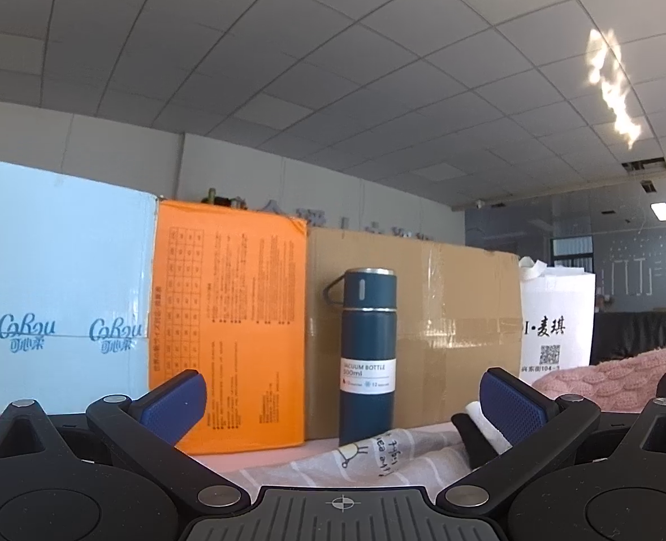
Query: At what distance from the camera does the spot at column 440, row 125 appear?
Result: 11.7 feet.
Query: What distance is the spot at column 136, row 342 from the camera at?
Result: 1.2 feet.
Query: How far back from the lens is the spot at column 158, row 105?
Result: 10.7 feet.
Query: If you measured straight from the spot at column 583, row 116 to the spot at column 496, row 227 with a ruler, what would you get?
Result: 9.6 feet.
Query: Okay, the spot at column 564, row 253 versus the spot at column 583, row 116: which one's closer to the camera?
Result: The spot at column 583, row 116.
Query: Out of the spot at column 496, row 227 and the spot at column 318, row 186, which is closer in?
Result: The spot at column 318, row 186.
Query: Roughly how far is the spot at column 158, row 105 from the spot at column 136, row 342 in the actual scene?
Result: 11.6 feet.
